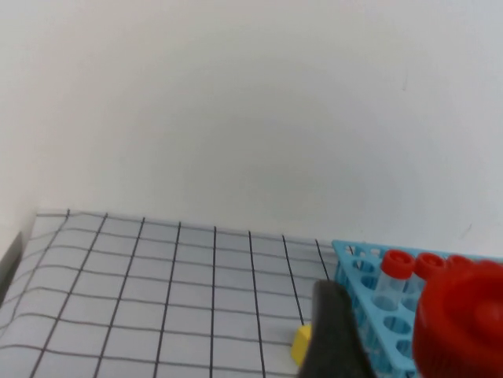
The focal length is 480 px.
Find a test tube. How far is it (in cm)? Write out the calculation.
Position in the image: (397, 267)
Opposite edges: (382, 308), (403, 251)
Size in pixels = √((403 − 382)² + (308 − 251)²) = 61 px
True size ≈ 6.4 cm
Distance = focal length × true size ÷ size in pixels = 480 × 6.4 ÷ 61 = 50.4 cm
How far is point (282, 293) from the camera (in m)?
0.59
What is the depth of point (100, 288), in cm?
53.3
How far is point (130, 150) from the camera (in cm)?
64.4
